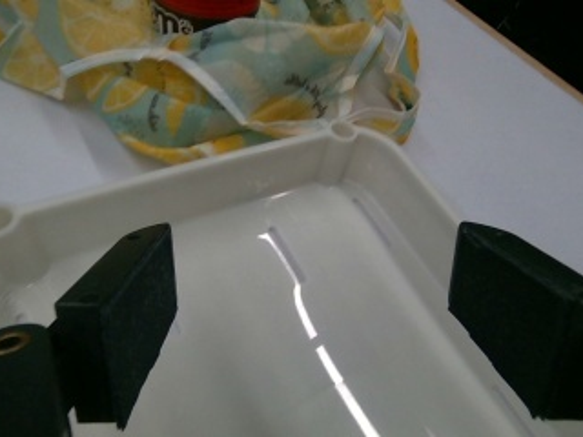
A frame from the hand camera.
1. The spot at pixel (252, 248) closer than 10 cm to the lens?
no
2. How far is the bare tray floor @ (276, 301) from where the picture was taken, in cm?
The camera is 18.9 cm from the bare tray floor @ (276, 301).
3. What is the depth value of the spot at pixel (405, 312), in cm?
Around 20.0 cm.
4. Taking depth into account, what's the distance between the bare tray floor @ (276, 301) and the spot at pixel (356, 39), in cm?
Straight line: 14.6 cm.
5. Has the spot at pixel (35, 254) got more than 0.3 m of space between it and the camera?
no
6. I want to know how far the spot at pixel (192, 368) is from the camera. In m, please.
Around 0.164 m.
